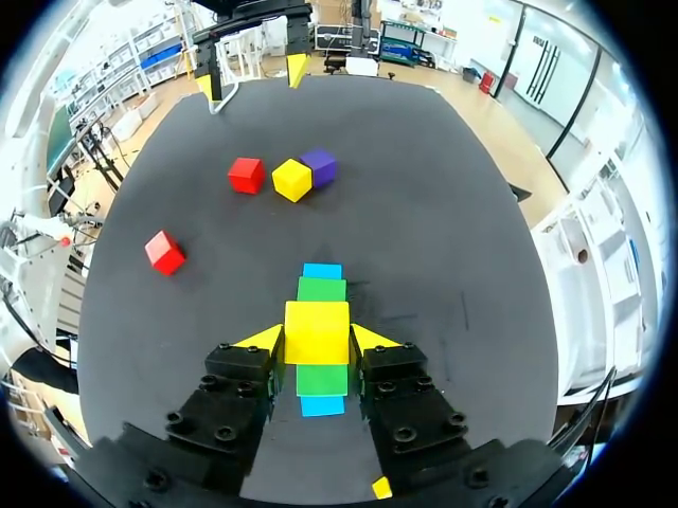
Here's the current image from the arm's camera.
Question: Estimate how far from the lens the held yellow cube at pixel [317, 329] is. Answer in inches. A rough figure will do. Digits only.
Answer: 4

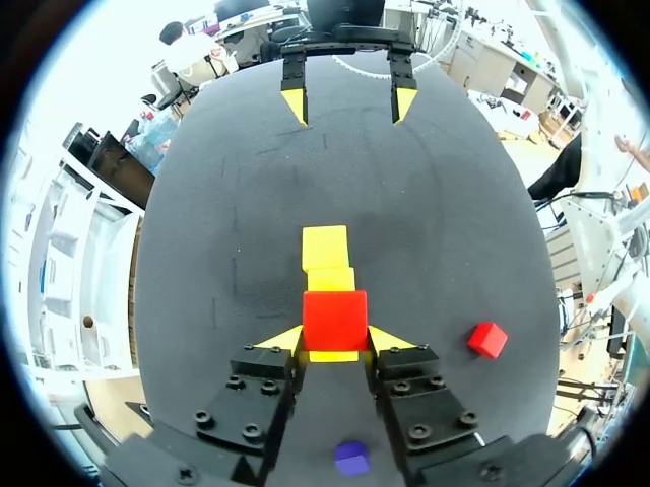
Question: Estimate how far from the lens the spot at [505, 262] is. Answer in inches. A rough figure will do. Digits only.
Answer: 9

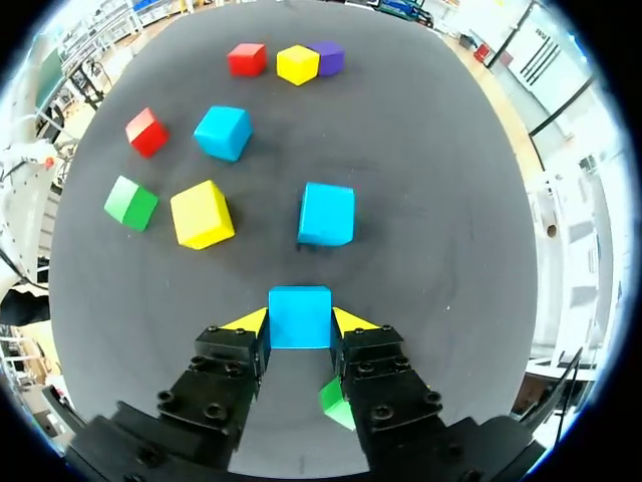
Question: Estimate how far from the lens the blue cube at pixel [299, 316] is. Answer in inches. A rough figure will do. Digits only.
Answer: 4

